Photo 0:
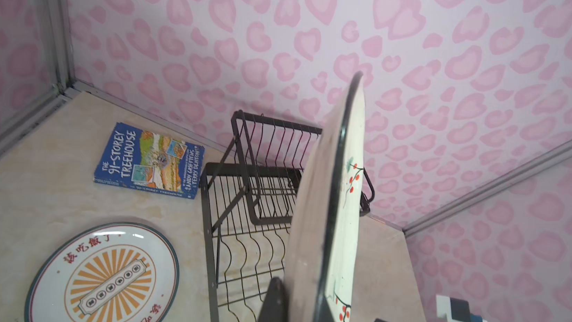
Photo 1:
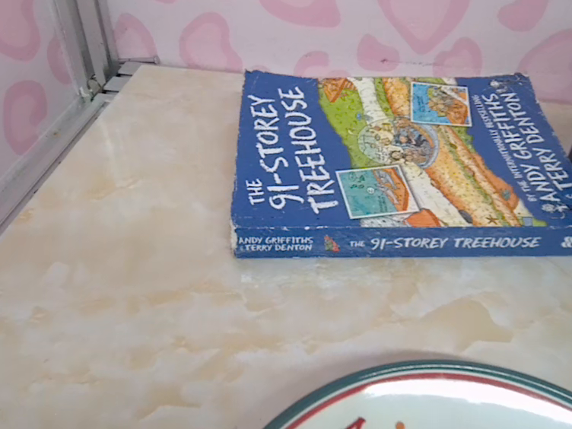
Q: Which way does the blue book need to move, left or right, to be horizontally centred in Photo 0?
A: right
